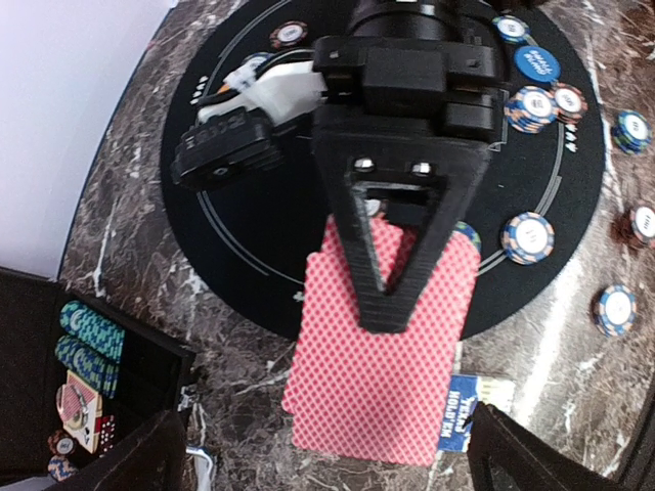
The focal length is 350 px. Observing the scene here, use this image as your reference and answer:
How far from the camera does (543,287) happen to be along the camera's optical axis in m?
0.25

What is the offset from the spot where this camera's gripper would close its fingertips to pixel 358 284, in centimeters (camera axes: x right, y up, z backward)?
(1.3, 4.0, -3.9)

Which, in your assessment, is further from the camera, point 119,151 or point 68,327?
point 119,151

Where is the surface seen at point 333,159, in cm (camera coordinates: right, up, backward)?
(0.5, 3.2, -12.5)

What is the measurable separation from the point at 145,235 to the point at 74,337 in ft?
0.51

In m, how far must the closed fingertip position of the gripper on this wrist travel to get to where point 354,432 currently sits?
0.05

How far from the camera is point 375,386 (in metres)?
0.14

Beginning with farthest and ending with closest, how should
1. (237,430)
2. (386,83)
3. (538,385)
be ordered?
(237,430) > (538,385) > (386,83)

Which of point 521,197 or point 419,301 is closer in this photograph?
point 419,301

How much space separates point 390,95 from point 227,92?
0.257 feet

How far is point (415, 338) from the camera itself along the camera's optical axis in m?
0.13

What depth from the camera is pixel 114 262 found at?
1.233 ft

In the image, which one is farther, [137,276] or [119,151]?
[119,151]

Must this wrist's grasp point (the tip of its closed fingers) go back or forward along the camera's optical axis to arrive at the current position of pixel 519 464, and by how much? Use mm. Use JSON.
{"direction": "back", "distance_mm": 31}

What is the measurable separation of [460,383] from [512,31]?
350 mm

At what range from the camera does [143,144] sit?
39.3 cm

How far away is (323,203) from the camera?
1.031ft

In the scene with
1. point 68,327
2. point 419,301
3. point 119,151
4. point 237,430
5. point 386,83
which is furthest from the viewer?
point 119,151

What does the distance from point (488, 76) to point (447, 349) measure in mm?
102

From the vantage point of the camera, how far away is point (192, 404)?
0.30 meters

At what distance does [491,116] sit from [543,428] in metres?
0.27

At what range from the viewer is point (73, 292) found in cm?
35.0

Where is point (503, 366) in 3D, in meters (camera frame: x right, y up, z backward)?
(0.153, -0.099, -0.252)

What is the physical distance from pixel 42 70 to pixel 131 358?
37.6 cm

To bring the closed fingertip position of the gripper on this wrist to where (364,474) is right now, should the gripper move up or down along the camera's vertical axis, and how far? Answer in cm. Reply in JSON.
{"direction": "down", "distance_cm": 14.8}

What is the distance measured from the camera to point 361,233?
0.13 m

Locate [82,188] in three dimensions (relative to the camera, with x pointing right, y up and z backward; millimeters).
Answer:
(-346, 85, -430)
